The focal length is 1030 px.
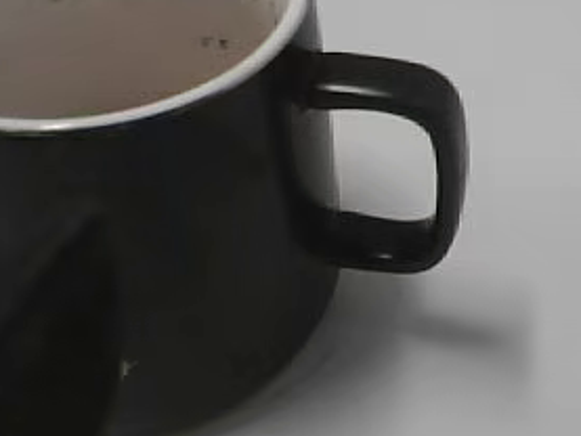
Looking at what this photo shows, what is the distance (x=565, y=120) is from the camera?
29.1 cm

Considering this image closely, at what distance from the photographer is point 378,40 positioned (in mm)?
318

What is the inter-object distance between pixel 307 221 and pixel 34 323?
0.377 ft

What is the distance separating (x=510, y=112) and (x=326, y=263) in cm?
9.5

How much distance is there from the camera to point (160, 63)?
0.834ft

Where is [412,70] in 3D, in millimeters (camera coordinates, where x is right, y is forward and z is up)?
(23, 197, 28)

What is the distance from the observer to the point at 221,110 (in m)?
0.178

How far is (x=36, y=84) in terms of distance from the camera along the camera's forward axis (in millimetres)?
242

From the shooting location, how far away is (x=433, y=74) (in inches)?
7.75

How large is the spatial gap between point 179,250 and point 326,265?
1.87 inches

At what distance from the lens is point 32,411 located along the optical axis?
0.341ft

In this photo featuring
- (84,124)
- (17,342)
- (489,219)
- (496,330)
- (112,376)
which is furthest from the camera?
(489,219)

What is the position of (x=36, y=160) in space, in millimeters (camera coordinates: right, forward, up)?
(-41, 175, 10)

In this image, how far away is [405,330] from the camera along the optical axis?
24.8 cm

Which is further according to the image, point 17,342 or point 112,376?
point 112,376

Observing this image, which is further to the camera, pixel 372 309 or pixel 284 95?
pixel 372 309

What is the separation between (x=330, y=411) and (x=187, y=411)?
31 millimetres

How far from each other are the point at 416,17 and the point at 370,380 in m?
0.133

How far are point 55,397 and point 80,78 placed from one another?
152 millimetres

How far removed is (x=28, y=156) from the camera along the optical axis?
174 mm

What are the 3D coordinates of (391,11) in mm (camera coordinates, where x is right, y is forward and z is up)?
(32, 328, 67)

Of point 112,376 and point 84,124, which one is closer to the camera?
point 112,376

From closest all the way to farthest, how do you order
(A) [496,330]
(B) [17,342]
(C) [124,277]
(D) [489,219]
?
(B) [17,342]
(C) [124,277]
(A) [496,330]
(D) [489,219]
